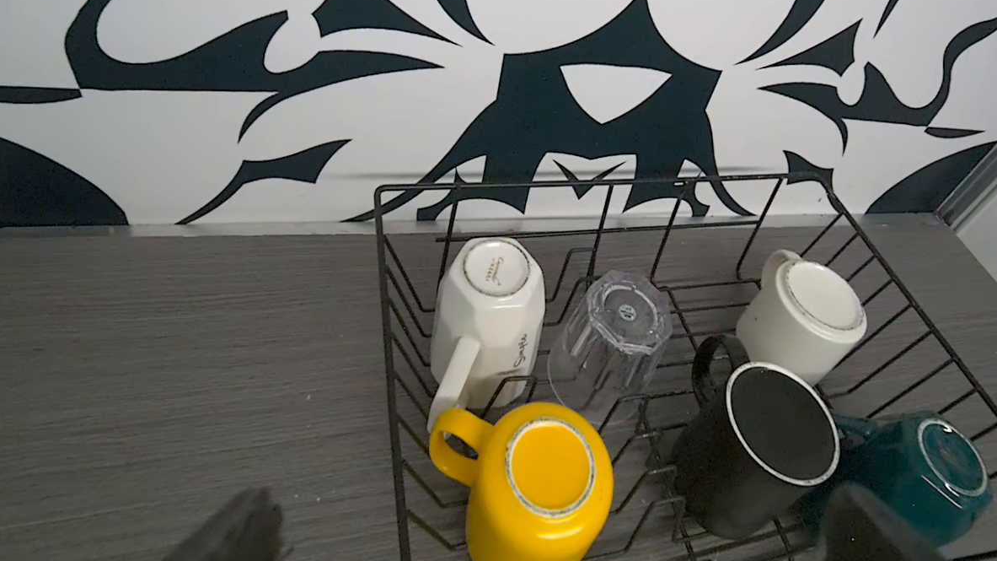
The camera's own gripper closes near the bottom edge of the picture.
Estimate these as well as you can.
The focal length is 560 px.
Are my finger tips less than 600 mm off from the white mug at pixel (488, 299)? Yes or no? Yes
Where's the black mug at pixel (758, 450) relative to the claw, left or right? Right
How far to the side of the end effector does the teal mug at pixel (909, 457) lie? 239 mm to the right
From the fingertips, how far forward (along the gripper axis) is the teal mug at pixel (909, 457)? 193 mm
Along the approach axis only, how far from the fingertips to the black mug at pixel (758, 450)? 190 mm
